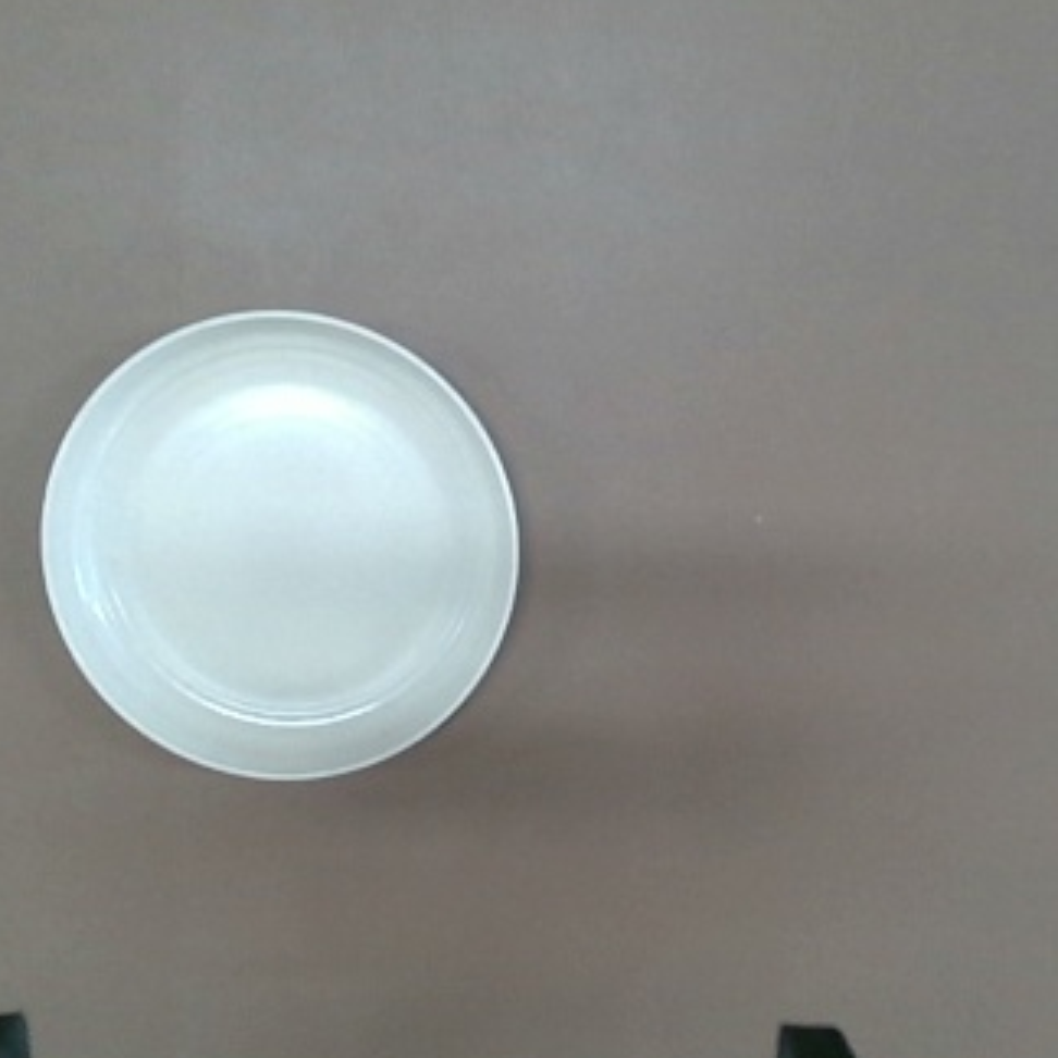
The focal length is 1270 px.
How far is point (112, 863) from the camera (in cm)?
58.0
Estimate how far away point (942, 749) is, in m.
0.57
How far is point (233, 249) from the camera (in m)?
0.52
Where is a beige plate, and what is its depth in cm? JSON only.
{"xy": [279, 540], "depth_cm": 54.5}
